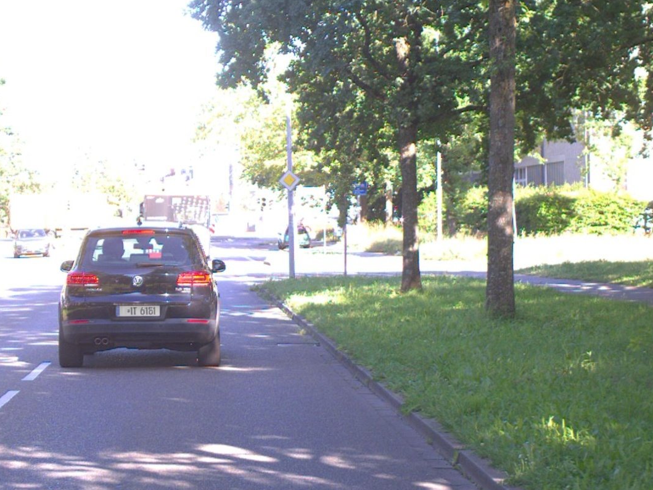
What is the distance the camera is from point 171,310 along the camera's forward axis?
23.0 m

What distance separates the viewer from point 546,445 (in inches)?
518

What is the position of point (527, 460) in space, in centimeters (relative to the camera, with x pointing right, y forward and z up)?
(120, 1271, -128)

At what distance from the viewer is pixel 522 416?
15.0 metres

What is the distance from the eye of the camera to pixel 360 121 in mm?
41383

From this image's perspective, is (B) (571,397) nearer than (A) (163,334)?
Yes

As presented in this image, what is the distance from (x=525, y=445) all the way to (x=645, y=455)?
3.46 feet

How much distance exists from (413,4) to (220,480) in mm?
26507

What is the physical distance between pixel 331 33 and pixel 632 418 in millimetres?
24079

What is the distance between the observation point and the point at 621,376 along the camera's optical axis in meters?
18.5

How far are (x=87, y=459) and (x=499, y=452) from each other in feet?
9.11

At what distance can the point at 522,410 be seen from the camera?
1542cm

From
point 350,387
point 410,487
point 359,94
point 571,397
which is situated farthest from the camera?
point 359,94

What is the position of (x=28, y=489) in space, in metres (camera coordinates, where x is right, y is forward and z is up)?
(-1.77, 12.48, -1.44)

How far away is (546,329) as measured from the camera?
87.4 feet

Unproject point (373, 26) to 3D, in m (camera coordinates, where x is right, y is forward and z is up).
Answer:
(0.82, 36.69, 3.76)

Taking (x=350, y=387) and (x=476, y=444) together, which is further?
(x=350, y=387)

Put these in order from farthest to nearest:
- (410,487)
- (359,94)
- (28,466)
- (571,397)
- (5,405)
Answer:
(359,94)
(5,405)
(571,397)
(28,466)
(410,487)

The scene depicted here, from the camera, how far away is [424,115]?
41.0 meters

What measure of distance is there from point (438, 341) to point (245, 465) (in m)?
10.7

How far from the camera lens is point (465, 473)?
13.5 metres

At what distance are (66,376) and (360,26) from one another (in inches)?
629
